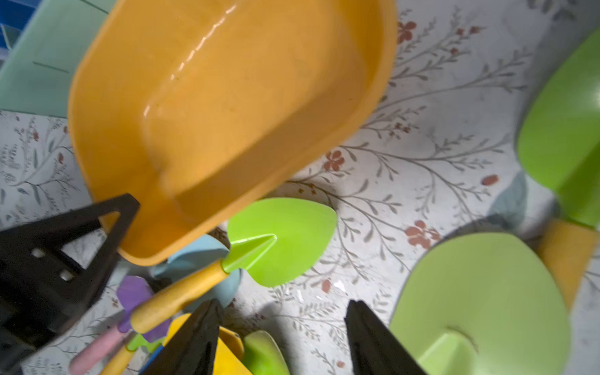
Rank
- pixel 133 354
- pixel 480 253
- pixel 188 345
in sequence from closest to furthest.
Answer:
pixel 188 345 → pixel 480 253 → pixel 133 354

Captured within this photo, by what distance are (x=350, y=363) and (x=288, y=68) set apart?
227 millimetres

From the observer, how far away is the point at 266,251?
0.653ft

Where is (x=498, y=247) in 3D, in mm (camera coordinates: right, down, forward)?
(115, 32, 143)

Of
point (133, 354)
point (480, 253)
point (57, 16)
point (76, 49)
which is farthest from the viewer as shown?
point (133, 354)

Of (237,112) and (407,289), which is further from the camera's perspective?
(237,112)

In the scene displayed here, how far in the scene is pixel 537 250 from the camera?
0.470 feet

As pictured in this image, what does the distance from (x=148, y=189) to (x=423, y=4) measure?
0.273 m

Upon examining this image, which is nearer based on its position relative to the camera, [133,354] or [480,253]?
[480,253]

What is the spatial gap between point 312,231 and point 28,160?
0.492 m

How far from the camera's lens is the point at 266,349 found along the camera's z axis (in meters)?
0.199

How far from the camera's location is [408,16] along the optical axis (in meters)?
0.154

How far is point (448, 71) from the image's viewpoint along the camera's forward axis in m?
0.150

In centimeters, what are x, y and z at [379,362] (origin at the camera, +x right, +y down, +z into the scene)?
(2.3, 4.8, 7.0)

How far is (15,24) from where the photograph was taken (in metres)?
0.179

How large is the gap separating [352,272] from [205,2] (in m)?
0.239

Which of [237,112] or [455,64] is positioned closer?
[455,64]

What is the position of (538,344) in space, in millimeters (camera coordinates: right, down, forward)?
(125, 77, 132)

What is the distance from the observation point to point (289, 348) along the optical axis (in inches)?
8.12

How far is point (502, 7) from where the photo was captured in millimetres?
141

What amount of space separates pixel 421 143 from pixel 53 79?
348 mm

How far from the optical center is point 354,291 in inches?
7.21

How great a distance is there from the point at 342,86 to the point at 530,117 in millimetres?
109
